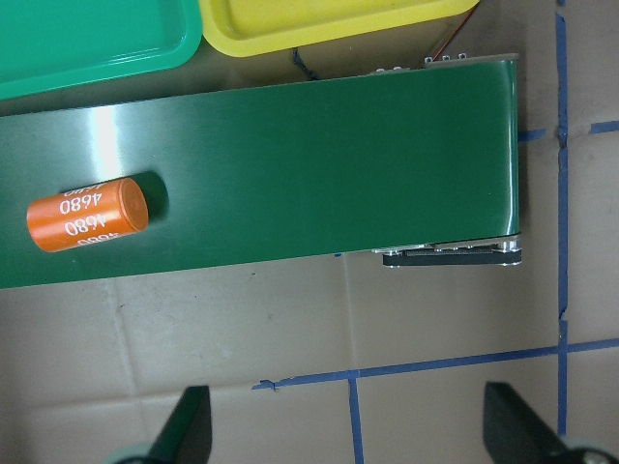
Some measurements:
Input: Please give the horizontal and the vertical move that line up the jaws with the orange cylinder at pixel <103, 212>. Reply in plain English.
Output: The offset is 17.8 cm left and 5.6 cm up.
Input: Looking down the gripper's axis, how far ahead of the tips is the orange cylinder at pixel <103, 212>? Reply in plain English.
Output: The orange cylinder at pixel <103, 212>: 20.2 cm.
